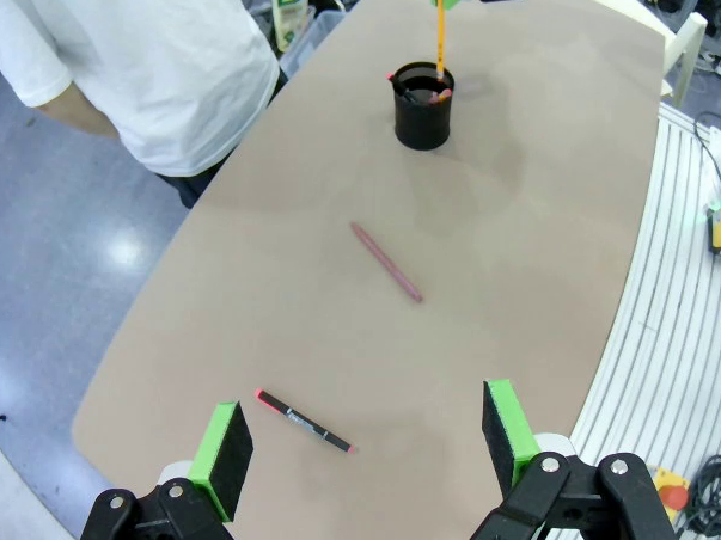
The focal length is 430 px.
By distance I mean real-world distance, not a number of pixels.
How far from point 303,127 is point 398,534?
0.591 meters

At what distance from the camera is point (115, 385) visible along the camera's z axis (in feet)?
1.784

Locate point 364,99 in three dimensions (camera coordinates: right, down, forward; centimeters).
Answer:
(0.6, -27.3, 65.8)

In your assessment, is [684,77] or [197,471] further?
[684,77]

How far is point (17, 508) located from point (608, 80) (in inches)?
106.13

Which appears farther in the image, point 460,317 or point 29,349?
point 29,349

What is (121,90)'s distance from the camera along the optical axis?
23.49 inches

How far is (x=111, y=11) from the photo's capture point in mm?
474

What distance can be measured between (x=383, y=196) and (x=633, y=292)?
45.7 centimetres

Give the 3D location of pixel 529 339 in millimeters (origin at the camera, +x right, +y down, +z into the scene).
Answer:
(210, 86, 506)

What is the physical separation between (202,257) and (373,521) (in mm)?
423

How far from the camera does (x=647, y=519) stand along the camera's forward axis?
0.241ft

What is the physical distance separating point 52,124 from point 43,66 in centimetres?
233.3

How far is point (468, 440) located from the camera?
1.556 ft

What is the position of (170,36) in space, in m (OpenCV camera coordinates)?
(-0.296, -0.368, 0.566)

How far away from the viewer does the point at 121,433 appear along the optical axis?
0.518 m

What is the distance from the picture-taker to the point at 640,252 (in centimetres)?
65.9

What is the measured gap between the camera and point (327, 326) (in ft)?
1.777

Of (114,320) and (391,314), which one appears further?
(114,320)

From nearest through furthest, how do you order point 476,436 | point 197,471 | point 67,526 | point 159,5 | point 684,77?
point 197,471 → point 476,436 → point 159,5 → point 684,77 → point 67,526

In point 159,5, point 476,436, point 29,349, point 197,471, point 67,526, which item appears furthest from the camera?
point 29,349

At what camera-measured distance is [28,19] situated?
40.2cm

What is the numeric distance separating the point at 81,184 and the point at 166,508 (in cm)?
237.1
